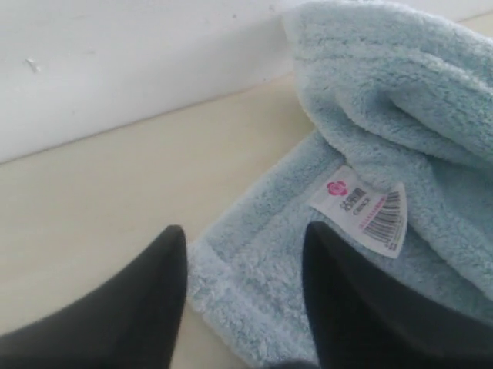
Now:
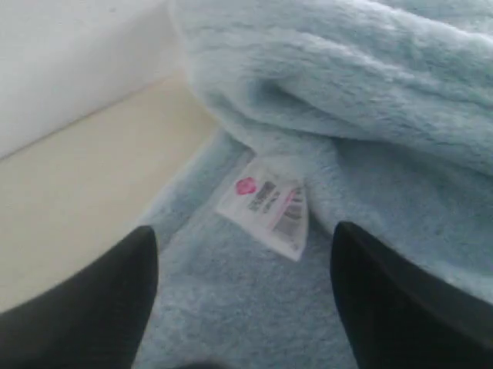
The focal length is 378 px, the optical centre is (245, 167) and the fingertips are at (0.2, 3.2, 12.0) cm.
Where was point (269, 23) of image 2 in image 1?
[395, 41]
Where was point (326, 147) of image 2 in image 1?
[423, 162]
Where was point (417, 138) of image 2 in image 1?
out of view
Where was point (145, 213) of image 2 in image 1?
[245, 195]
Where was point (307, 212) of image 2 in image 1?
[407, 217]
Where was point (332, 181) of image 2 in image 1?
[430, 192]
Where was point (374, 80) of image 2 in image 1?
[487, 104]
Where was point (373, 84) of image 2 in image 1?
[486, 108]
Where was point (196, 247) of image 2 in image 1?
[293, 232]
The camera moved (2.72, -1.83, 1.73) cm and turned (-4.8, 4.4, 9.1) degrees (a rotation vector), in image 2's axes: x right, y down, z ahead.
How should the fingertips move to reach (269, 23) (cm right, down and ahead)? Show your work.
Match in image 1: (395, 41)
Lens distortion: small
Without the rotation = (395, 41) rotated by (4.8, -4.4, -9.1) degrees = (343, -12)
Parallax in x = 343 - 269 = 74 px
Pixels from centre = 343 - 245 = 98 px
Depth = (focal length · move right - pixels from centre · move ahead) / parallax = (378 · 2.72 - 98 · 1.73) / 74 = (1028.16 - 169.54) / 74 = 858.62 / 74 = 11.6 cm
Right of the camera = (x - centre x) · depth / focal length = (269 - 245) · 11.6 / 378 = 0.7 cm
Down from the camera = (y - centre y) · depth / focal length = (23 - 167) · 11.6 / 378 = -4.4 cm
From the fingertips = (right, down, depth) - fingertips = (0.7, -4.4, 11.6) - (0.2, 3.2, 12.0) = (0.5, -7.6, -0.4) cm
Between the fingers? no
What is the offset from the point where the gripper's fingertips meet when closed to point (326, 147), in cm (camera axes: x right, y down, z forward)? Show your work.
Match in image 1: (423, 162)
Lens distortion: small
Without the rotation = (423, 162) rotated by (4.8, -4.4, -9.1) degrees = (385, 106)
Parallax in x = 385 - 326 = 59 px
Pixels from centre = 385 - 245 = 140 px
Depth = (focal length · move right - pixels from centre · move ahead) / parallax = (378 · 2.72 - 140 · 1.73) / 59 = (1028.16 - 242.2) / 59 = 785.96 / 59 = 13.3 cm
Right of the camera = (x - centre x) · depth / focal length = (326 - 245) · 13.3 / 378 = 2.9 cm
Down from the camera = (y - centre y) · depth / focal length = (147 - 167) · 13.3 / 378 = -0.7 cm
From the fingertips = (right, down, depth) - fingertips = (2.9, -0.7, 13.3) - (0.2, 3.2, 12.0) = (2.7, -3.9, 1.3) cm
Between the fingers? no
